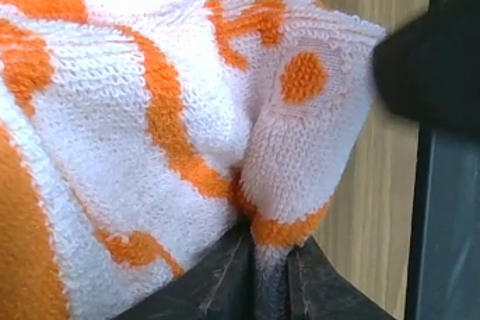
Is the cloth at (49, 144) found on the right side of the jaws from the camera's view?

no

